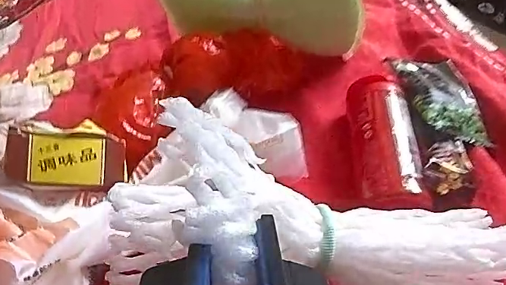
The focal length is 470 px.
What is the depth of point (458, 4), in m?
1.32
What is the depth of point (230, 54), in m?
0.27
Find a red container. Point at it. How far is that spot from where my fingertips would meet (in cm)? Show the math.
Where the fingertips would meet: pixel (237, 242), depth ≈ 12.9 cm
Red container: pixel (386, 154), depth ≈ 21.3 cm
Forward = object depth − fingertip depth = 21.3 − 12.9 = 8.4 cm
Right of the fingertips ≈ 7.2 cm
Down from the fingertips ≈ -1.7 cm
Total distance = √(forward² + right² + down²) = √(8.4² + 7.2² + (-1.7)²) = 11.2 cm
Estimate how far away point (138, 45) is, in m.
0.36
